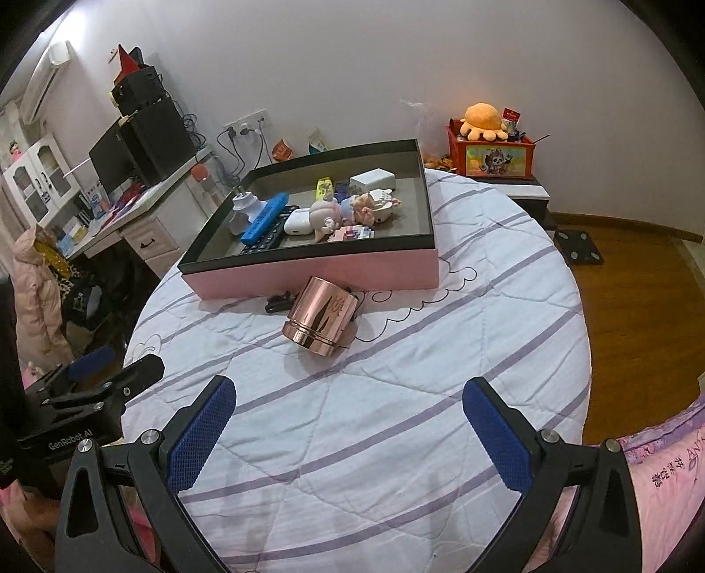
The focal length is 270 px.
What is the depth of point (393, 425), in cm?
17.0
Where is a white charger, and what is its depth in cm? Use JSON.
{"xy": [372, 179], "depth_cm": 33.2}
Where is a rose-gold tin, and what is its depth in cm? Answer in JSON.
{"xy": [322, 315], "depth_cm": 20.1}
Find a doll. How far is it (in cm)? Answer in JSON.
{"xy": [348, 210], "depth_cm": 28.0}
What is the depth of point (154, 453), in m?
0.057
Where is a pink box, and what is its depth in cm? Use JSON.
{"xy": [353, 269], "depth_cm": 23.4}
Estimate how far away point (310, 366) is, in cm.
21.9
